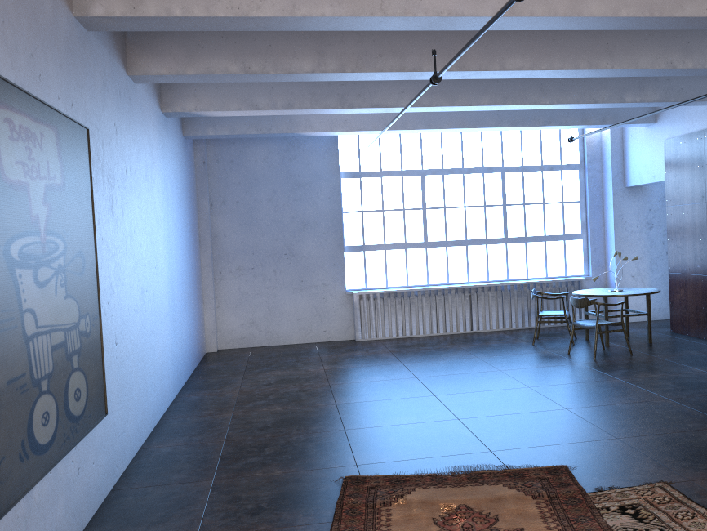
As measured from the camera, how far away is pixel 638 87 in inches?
381

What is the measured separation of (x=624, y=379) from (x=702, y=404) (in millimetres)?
1395

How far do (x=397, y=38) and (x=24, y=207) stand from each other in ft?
14.7

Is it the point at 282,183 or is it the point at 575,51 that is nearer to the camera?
the point at 575,51

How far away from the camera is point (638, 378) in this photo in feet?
26.9

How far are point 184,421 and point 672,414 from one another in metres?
4.84

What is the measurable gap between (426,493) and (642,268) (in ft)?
31.6

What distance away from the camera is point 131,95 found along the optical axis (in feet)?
23.6

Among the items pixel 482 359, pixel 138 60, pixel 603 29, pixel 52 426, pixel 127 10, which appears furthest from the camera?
pixel 482 359

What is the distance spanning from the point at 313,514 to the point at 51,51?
11.2 feet

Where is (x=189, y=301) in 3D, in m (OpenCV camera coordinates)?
(-2.37, 0.53, 10.72)

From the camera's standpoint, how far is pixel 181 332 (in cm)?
972

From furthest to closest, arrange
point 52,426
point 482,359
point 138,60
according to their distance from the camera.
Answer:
1. point 482,359
2. point 138,60
3. point 52,426

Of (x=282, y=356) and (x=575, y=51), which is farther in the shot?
(x=282, y=356)

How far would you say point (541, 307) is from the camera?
1162cm

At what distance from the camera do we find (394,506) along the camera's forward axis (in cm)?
471

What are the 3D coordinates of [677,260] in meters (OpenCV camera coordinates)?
(5.20, -0.08, 11.30)

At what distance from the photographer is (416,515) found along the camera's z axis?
452 cm

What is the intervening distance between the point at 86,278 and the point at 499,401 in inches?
172

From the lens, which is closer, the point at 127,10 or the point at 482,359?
the point at 127,10

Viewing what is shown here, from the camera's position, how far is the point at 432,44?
738cm

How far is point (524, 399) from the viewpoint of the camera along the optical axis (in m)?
7.59

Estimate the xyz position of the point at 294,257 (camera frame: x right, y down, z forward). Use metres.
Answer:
(-1.04, -0.14, 12.84)
